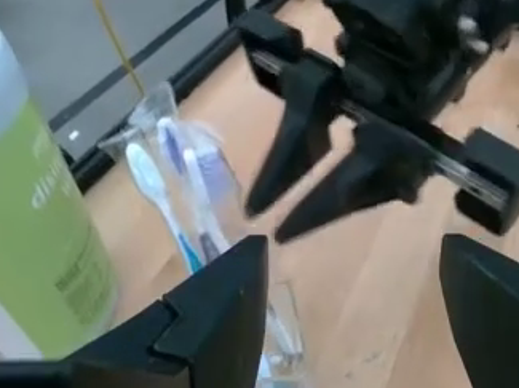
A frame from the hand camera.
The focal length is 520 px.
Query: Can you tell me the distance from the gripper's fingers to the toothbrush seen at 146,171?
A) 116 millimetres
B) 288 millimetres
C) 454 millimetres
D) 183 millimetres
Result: D
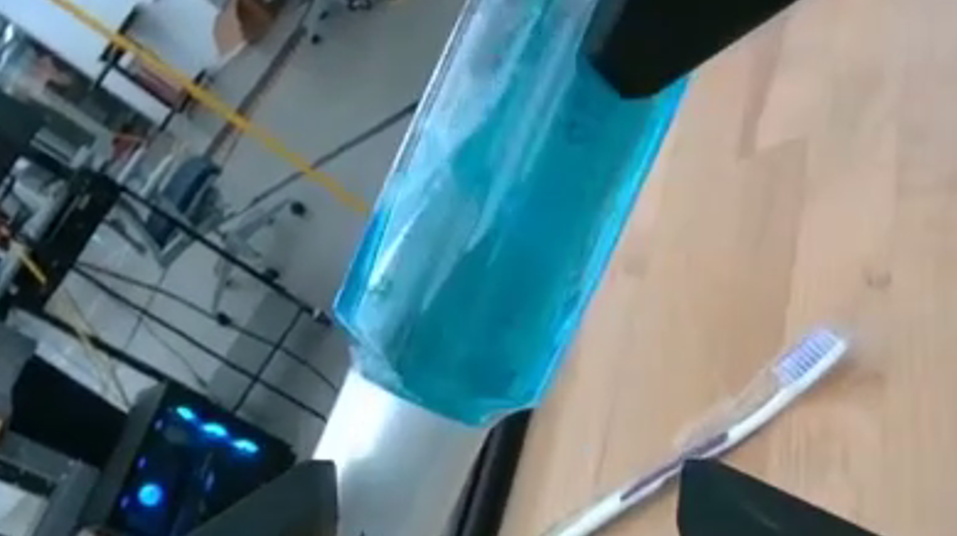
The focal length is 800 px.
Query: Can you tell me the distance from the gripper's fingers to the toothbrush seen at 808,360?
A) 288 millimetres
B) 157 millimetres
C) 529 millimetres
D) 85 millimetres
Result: A
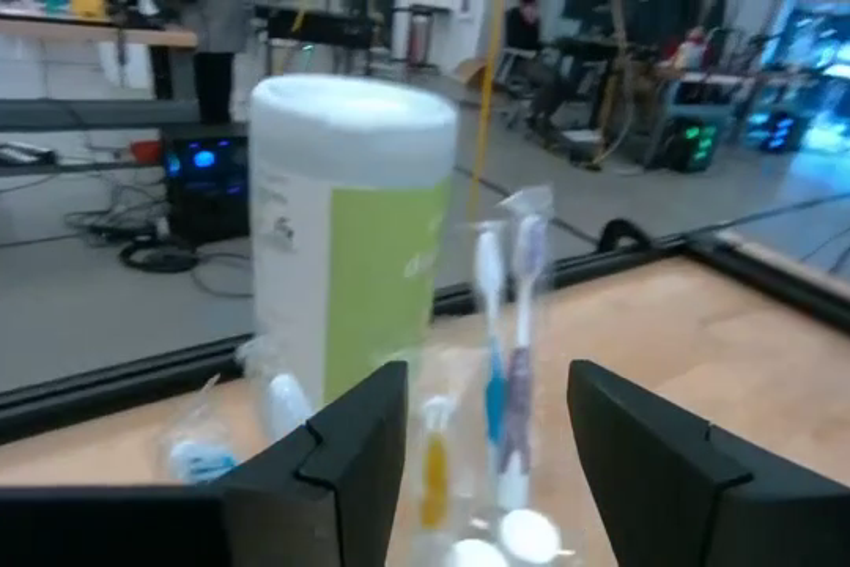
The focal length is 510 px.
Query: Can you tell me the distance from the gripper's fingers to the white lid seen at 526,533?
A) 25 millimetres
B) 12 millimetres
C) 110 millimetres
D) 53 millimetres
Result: C
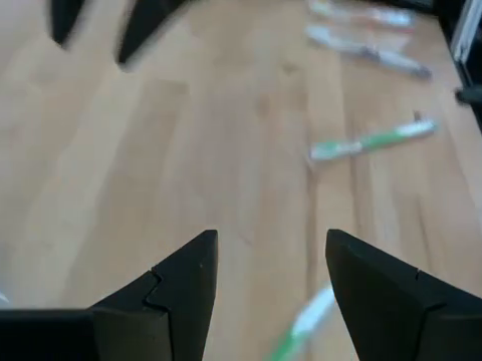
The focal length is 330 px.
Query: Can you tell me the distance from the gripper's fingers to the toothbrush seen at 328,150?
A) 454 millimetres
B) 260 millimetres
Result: B
